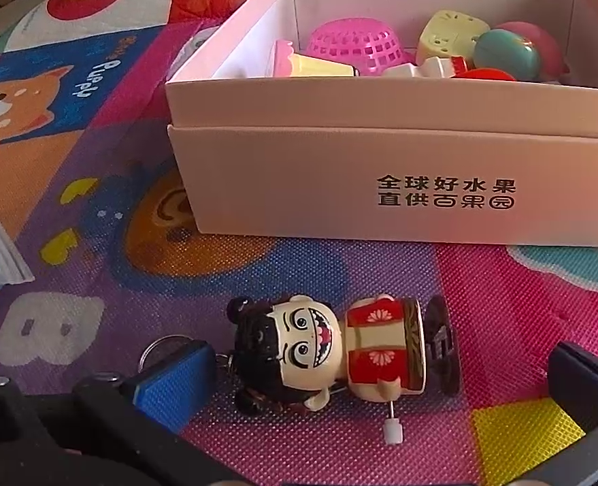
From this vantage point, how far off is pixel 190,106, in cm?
17 centimetres
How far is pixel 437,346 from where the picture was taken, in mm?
132 millimetres
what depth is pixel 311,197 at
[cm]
19 centimetres
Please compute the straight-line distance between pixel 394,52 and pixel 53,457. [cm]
27 centimetres
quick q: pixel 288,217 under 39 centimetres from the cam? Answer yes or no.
Yes
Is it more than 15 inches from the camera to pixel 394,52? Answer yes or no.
No
